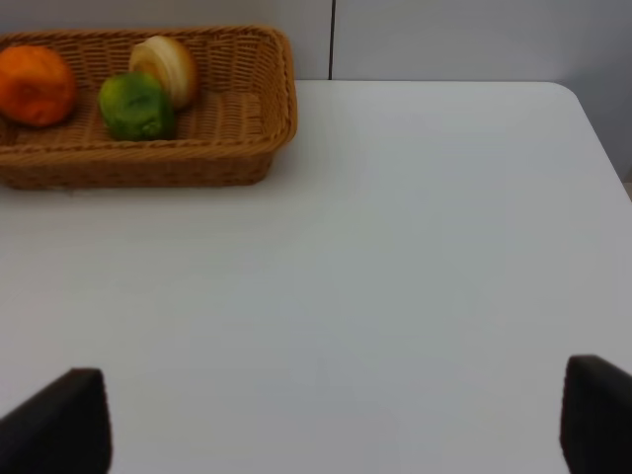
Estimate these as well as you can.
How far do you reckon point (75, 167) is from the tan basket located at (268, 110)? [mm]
Roughly 192 millimeters.
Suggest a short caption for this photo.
Basket of produce on a white table
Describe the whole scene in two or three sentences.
A brown woven basket sits at the far left corner of a mostly empty white table, holding an orange item, a green item and a pale yellowish item. Dark, blurry gripper tips poke in at the lower left and right edges. Behind the table is a plain light grey backdrop with a thin dark vertical line.
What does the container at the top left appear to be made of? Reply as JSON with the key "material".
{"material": "woven wicker"}
